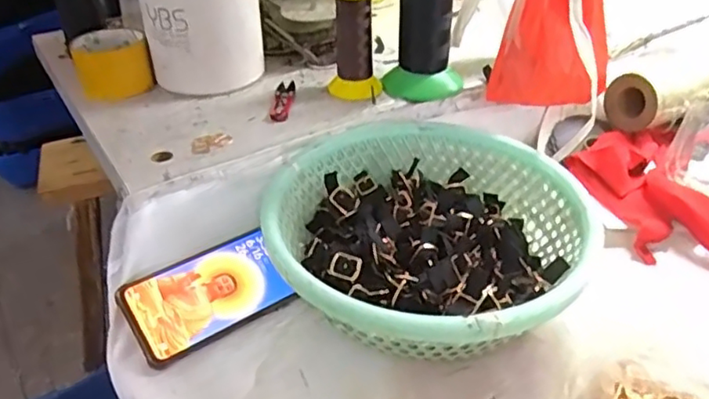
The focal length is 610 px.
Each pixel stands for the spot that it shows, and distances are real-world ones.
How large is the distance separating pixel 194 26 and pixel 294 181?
0.295 metres

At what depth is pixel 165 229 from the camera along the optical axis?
1.857 ft

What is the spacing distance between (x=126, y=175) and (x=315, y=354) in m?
0.238

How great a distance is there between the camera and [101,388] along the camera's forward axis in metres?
1.154

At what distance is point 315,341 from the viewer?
49.9cm

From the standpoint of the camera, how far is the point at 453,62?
2.364 ft

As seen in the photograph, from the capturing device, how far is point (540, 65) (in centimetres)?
61.5

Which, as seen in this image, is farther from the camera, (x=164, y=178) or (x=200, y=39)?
(x=200, y=39)

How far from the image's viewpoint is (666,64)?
849mm

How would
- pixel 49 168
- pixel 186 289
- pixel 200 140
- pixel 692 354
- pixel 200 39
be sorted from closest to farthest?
pixel 692 354, pixel 186 289, pixel 200 140, pixel 200 39, pixel 49 168

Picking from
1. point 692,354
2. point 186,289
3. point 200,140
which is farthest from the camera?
point 200,140

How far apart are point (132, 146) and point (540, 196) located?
0.400m

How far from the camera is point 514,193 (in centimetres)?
58.6

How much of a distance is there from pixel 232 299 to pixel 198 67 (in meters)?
0.380

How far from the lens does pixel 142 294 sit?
517mm

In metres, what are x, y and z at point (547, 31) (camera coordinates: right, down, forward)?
(0.189, -0.165, 0.595)

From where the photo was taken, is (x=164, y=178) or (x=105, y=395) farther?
(x=105, y=395)

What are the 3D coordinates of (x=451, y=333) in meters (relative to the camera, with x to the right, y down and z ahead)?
(0.063, 0.086, 0.391)

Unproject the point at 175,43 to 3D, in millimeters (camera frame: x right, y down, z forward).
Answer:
(-220, -191, 743)

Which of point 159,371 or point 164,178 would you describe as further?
point 164,178

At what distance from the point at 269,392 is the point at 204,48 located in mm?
471

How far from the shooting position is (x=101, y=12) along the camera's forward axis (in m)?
0.990

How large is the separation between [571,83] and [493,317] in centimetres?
32.7
